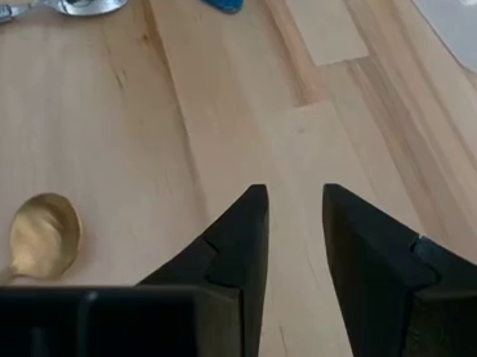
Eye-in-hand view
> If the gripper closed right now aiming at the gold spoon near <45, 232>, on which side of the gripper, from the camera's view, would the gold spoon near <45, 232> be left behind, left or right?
Left.
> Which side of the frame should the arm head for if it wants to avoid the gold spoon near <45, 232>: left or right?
Right.
